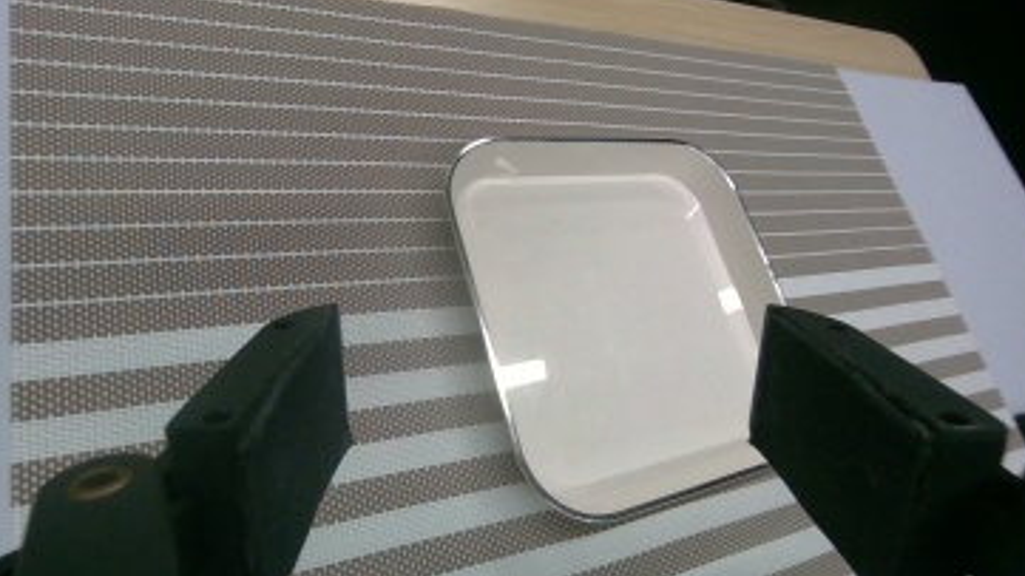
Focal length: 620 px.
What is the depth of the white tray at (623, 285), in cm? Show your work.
Real size ≈ 15.2 cm
Opposite edges: (585, 143), (678, 491)
Size in pixels = √((678 − 585)² + (491 − 143)²) = 360 px
Distance from the camera = focal length × real size ÷ size in pixels = 620 × 15.2 ÷ 360 = 26.2 cm
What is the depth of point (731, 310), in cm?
28.8
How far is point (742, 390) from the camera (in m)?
0.272
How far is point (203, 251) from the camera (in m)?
0.205
